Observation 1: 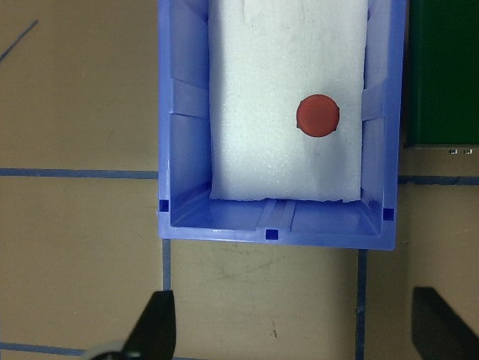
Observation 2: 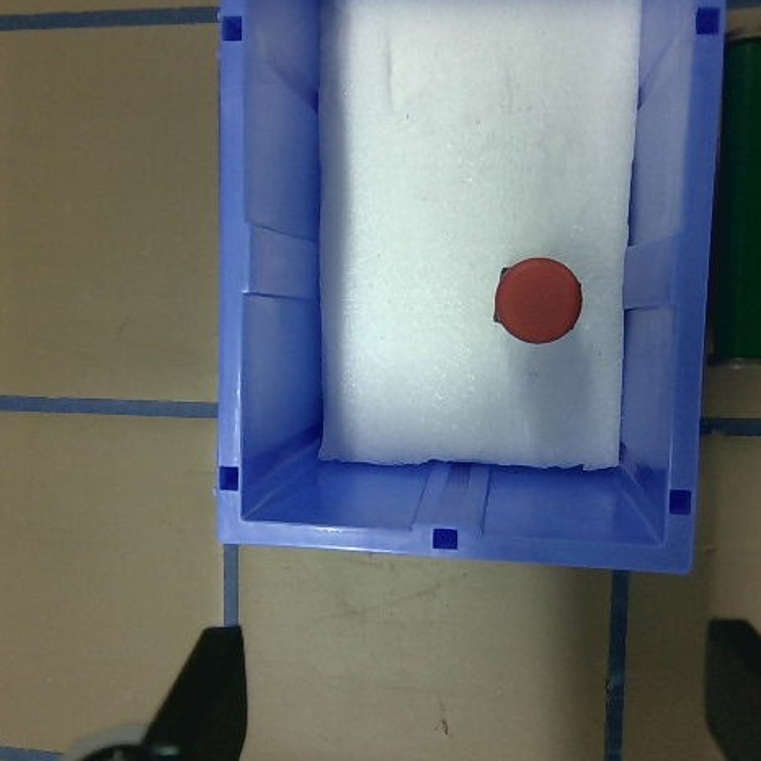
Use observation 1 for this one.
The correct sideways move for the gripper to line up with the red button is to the right.
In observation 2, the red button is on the right.
